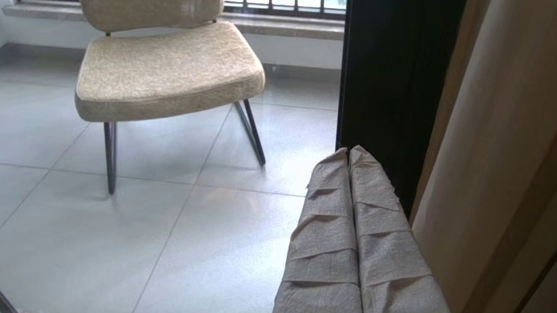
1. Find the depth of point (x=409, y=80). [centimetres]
The depth is 53.2 centimetres.
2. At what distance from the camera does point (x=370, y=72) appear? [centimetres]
It's 54.7 centimetres away.
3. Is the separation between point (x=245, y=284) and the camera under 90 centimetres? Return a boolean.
false
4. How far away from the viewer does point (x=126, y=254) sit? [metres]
It's 1.494 metres away.
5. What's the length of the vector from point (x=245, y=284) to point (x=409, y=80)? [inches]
Close to 39.8 inches.
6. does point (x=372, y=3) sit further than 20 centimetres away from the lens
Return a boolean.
true
